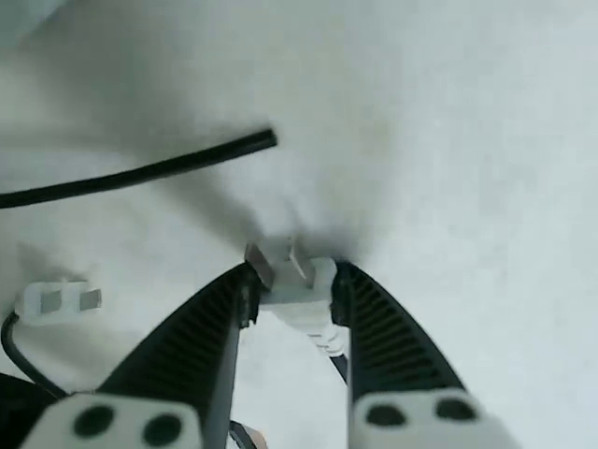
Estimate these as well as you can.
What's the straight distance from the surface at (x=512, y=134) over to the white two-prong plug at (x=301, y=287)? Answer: 0.067m.
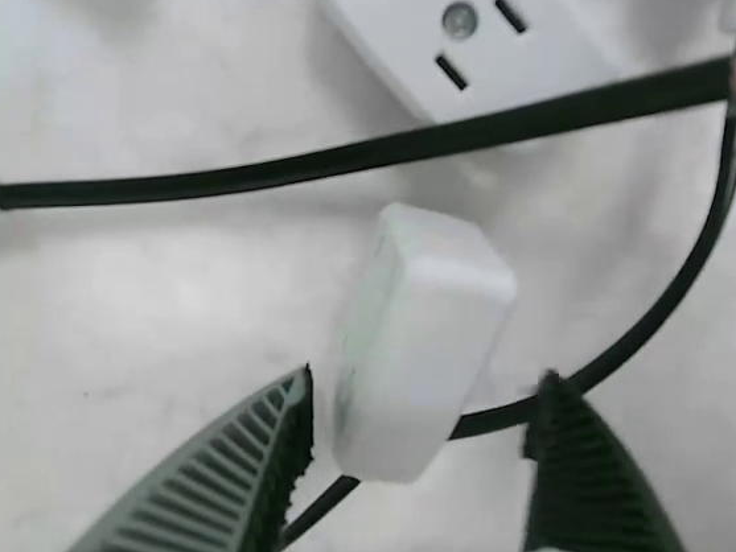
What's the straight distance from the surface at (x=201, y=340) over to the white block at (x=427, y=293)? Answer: 0.053m.
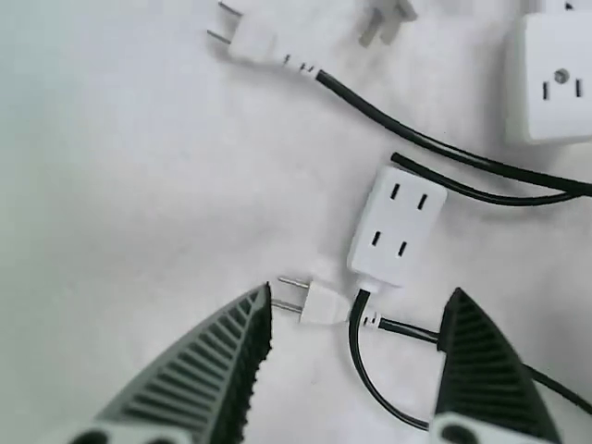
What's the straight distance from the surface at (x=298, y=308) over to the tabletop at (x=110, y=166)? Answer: 0.104m.
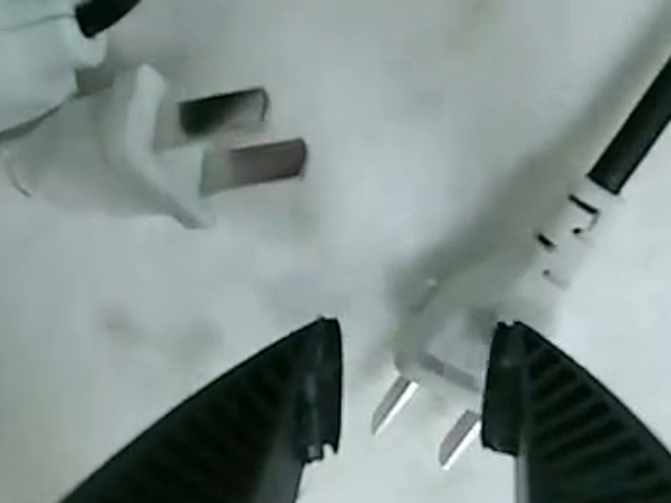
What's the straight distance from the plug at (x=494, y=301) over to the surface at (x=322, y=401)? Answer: 0.032m.
